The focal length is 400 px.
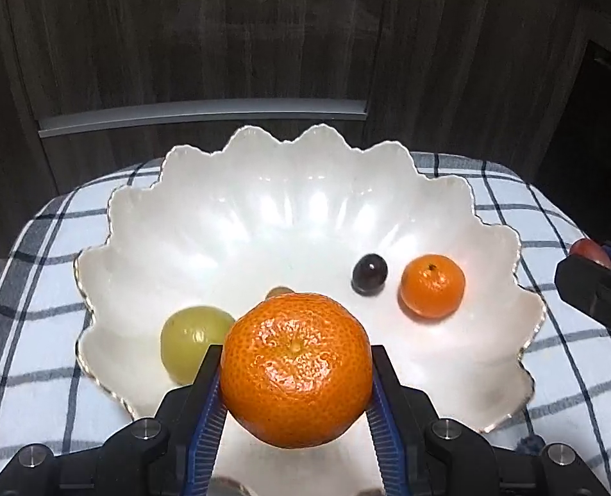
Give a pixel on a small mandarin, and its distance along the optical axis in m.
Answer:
[431,286], 0.254 m

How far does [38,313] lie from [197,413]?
9.62 inches

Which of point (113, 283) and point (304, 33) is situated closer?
point (113, 283)

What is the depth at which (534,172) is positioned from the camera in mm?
743

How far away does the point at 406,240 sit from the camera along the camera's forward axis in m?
0.312

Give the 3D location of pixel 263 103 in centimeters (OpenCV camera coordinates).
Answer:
(-6.8, -23.8, 61.5)

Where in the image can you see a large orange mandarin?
[298, 370]

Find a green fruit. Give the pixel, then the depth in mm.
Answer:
(186, 339), 197 mm

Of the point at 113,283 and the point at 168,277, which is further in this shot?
the point at 168,277

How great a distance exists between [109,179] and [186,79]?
0.282m

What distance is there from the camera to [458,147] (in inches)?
28.62

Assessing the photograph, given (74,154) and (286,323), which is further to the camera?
(74,154)

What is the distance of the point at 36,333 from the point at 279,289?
0.601 ft

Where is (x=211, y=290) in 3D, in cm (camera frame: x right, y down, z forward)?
(-6.7, 3.0, 27.5)

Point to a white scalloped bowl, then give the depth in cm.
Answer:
(274, 204), 32.3 cm

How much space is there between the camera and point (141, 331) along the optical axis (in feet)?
0.727

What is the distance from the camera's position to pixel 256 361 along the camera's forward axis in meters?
0.093

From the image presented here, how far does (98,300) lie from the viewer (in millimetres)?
201

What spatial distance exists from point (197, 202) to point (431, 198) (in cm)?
18.4

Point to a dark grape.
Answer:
[370, 273]

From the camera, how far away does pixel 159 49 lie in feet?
1.690

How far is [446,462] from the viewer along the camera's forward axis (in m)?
0.065
